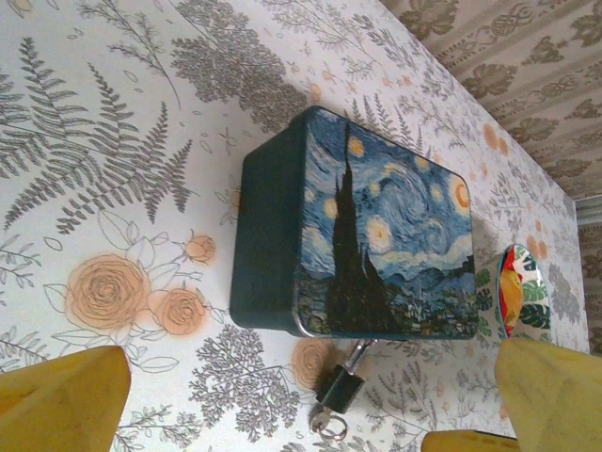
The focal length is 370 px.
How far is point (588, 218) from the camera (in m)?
0.739
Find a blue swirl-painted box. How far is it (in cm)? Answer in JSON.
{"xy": [354, 237], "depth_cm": 20.9}
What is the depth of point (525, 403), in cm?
8.5
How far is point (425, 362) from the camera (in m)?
0.346
